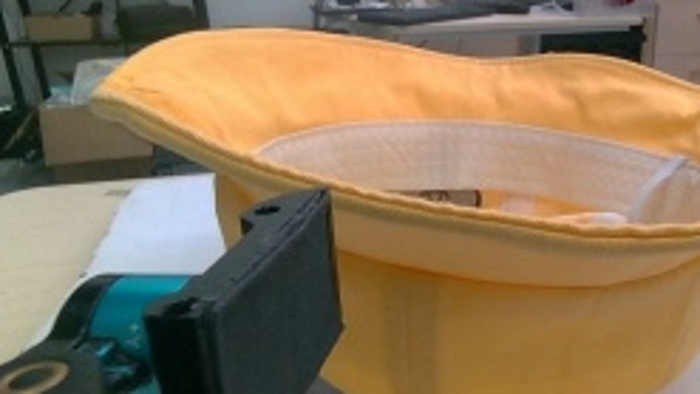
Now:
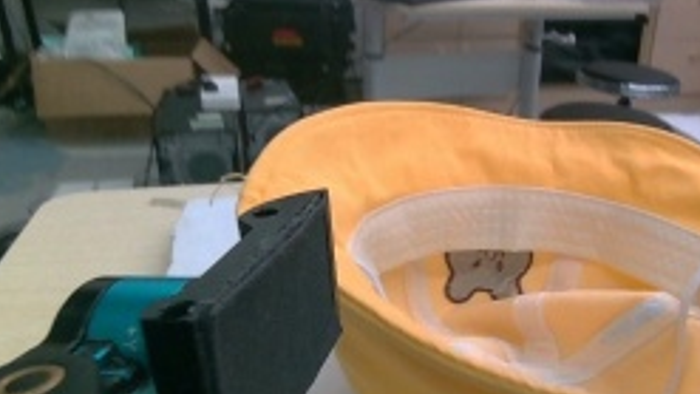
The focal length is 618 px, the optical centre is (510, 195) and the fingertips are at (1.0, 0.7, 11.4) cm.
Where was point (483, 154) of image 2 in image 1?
[419, 89]
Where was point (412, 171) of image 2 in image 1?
[337, 102]
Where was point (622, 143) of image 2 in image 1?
[569, 73]
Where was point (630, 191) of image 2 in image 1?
[579, 119]
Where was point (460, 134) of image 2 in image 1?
[394, 69]
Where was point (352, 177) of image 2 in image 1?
[260, 95]
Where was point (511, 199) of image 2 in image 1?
[451, 134]
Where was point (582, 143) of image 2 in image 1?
[527, 76]
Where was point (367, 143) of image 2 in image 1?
[282, 68]
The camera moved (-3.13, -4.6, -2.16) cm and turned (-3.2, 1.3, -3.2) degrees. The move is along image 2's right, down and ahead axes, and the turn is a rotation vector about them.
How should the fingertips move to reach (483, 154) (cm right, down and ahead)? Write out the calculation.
Match in image 1: (419, 89)
Lens distortion: small
Corrected for the turn = (419, 89) rotated by (3.2, -1.3, 3.2) degrees = (411, 47)
Shift in y = 47 - 154 = -107 px
Pixels from centre = 47 - 195 = -148 px
Depth = (focal length * move down - pixels from centre * move ahead) / shift = (618 * (-4.6) - (-148) * (-2.16)) / (-107) = (-2842.8 - 319.68) / (-107) = -3162.48 / (-107) = 29.6 cm
Right of the camera = (x - centre x) * depth / focal length = (483 - 510) * 29.6 / 618 = -1.3 cm
Down from the camera = (y - centre y) * depth / focal length = (154 - 195) * 29.6 / 618 = -2.0 cm
Offset = (right, down, depth) - fingertips = (-1.3, -2.0, 29.6) - (1.0, 0.7, 11.4) = (-2.3, -2.7, 18.2) cm
If I closed now, would that point be between the fingertips? no
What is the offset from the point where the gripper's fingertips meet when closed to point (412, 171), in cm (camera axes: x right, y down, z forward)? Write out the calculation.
Match in image 1: (337, 102)
Lens distortion: small
Corrected for the turn = (337, 102) rotated by (3.2, -1.3, 3.2) degrees = (326, 56)
Shift in y = 56 - 171 = -115 px
Pixels from centre = 56 - 195 = -139 px
Depth = (focal length * move down - pixels from centre * move ahead) / shift = (618 * (-4.6) - (-139) * (-2.16)) / (-115) = (-2842.8 - 300.24) / (-115) = -3143.04 / (-115) = 27.3 cm
Right of the camera = (x - centre x) * depth / focal length = (412 - 510) * 27.3 / 618 = -4.3 cm
Down from the camera = (y - centre y) * depth / focal length = (171 - 195) * 27.3 / 618 = -1.1 cm
Offset = (right, down, depth) - fingertips = (-4.3, -1.1, 27.3) - (1.0, 0.7, 11.4) = (-5.3, -1.8, 15.9) cm
If I closed now, would that point be between the fingertips? no
